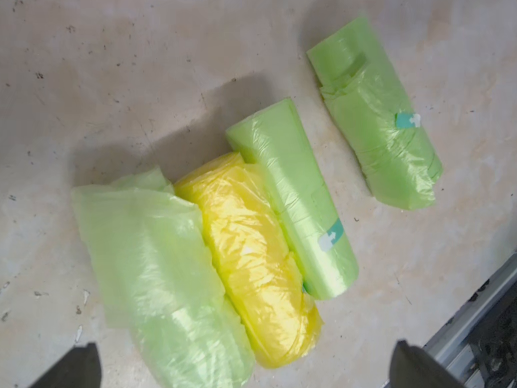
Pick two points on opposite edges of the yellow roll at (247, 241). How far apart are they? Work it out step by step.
True span: about 12.9 cm
Edge pixels: (209, 162), (302, 355)
Span in the image = sqrt((302 - 209)^2 + (355 - 162)^2) = 214 px
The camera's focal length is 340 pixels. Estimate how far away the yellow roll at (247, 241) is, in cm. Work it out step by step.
Distance from the camera = focal length * true span / span in the image = 340 * 12.9 / 214 = 20.5 cm
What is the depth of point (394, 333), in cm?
30.3
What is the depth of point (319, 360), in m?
0.273
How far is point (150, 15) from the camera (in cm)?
22.5
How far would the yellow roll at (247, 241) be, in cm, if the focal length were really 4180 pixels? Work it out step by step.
Distance from the camera = focal length * true span / span in the image = 4180 * 12.9 / 214 = 252.0 cm
